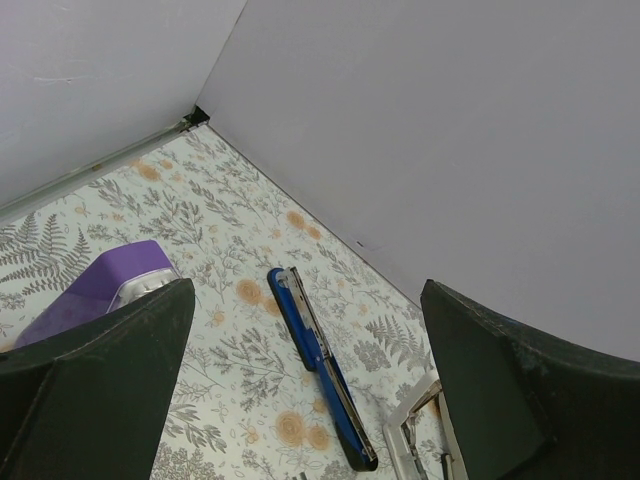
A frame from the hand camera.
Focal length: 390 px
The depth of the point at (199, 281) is 501 millimeters.
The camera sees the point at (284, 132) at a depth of 700 millimeters.
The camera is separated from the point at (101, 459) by 86 millimeters.
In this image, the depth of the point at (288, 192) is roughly 742 millimeters.
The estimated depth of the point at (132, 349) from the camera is 100 millimeters.
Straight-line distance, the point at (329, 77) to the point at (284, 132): 125 millimeters.
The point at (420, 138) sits 637 millimeters from the camera.
